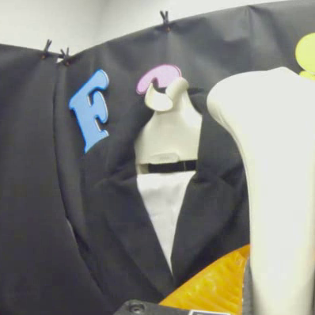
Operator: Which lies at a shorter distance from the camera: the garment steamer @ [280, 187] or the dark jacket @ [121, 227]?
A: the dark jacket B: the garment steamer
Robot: B
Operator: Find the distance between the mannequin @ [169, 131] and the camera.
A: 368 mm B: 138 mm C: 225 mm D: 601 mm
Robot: A
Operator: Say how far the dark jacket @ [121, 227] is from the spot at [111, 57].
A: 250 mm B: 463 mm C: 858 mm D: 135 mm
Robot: C
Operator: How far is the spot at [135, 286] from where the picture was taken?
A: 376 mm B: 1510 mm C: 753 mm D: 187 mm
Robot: A
